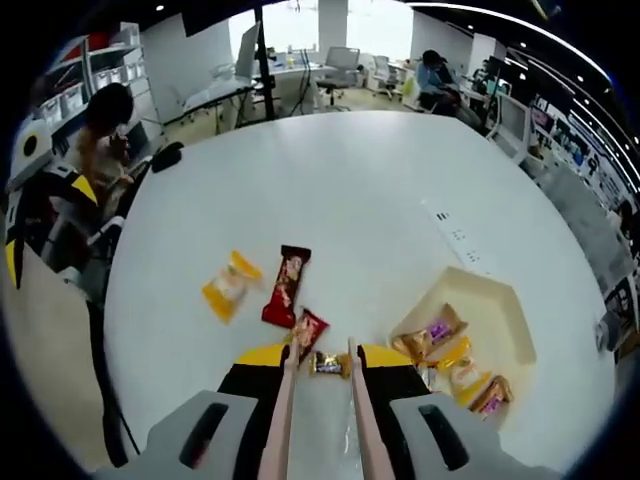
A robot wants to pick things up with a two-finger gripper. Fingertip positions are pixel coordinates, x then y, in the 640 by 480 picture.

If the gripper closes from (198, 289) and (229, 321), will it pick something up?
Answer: No

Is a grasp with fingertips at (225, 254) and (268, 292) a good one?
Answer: Yes

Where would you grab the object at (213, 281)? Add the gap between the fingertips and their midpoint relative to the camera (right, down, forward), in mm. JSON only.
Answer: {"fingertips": [[214, 268], [251, 310]], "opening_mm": 78, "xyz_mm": [-109, 49, 228]}

